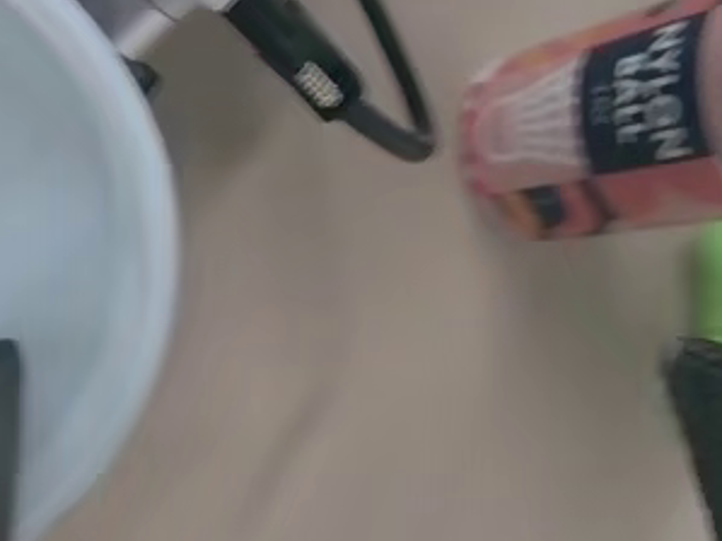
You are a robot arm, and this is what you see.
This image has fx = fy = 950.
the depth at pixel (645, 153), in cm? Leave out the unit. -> 26.8
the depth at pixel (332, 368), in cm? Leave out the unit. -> 28.8
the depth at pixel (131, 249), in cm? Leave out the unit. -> 9.7
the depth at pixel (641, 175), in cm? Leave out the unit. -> 27.4
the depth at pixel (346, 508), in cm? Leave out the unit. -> 28.9
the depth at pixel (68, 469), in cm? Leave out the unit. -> 9.4
